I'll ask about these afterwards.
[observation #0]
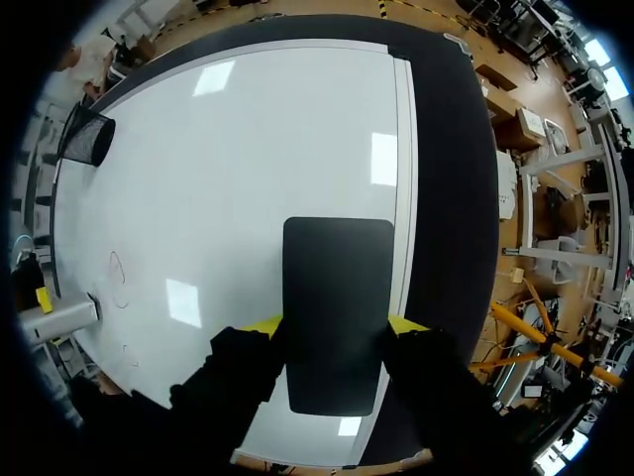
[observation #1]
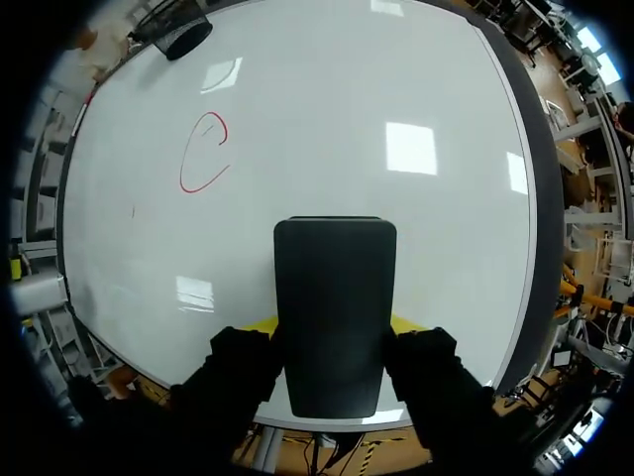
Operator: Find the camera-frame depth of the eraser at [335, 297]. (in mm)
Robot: About 80 mm from the camera.
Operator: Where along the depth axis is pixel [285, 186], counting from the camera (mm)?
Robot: Looks like 152 mm.
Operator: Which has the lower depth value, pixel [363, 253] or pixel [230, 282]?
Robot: Pixel [363, 253] is closer to the camera.
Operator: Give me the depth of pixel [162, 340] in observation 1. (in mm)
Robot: 165 mm or so.
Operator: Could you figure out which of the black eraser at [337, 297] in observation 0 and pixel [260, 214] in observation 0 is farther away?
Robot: The more distant is pixel [260, 214] in observation 0.
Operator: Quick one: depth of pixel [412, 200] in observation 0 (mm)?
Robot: I'd estimate 156 mm.
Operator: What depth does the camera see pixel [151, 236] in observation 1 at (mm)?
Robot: The depth is 158 mm.
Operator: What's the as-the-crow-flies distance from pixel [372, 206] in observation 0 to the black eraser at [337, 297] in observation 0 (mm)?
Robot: About 89 mm, straight-line.
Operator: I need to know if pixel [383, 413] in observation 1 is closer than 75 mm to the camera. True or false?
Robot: false
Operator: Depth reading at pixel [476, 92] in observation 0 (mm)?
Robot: About 154 mm.
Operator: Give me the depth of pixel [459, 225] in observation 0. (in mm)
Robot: Roughly 160 mm from the viewpoint.
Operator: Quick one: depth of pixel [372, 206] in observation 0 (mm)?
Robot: Pixel [372, 206] in observation 0 sits about 157 mm away.
